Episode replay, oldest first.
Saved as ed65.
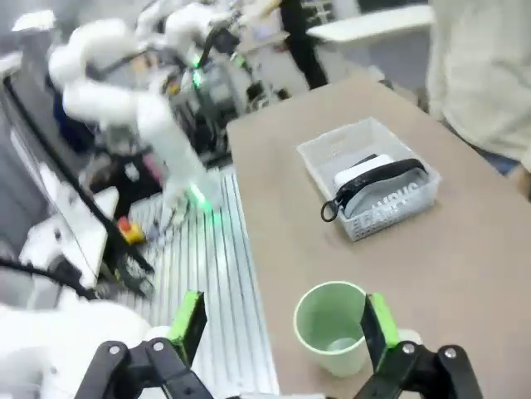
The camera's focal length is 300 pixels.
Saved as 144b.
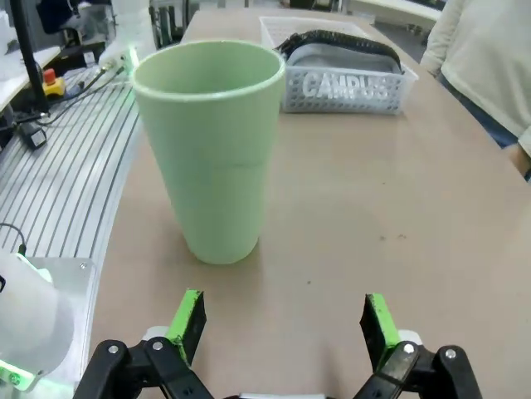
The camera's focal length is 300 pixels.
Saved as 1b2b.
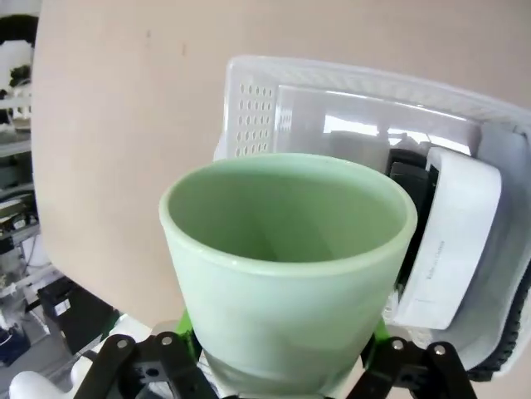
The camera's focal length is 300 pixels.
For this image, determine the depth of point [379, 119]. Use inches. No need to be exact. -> around 9 inches
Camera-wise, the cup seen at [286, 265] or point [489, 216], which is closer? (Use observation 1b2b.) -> the cup seen at [286, 265]
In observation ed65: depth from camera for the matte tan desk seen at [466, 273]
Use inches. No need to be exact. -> around 17 inches
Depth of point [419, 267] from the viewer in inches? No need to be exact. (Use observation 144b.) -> around 10 inches
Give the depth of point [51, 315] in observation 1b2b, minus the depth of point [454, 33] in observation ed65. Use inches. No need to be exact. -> 39 inches
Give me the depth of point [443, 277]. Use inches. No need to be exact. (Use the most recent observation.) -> around 7 inches
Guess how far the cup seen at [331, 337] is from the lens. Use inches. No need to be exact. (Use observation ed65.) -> around 17 inches
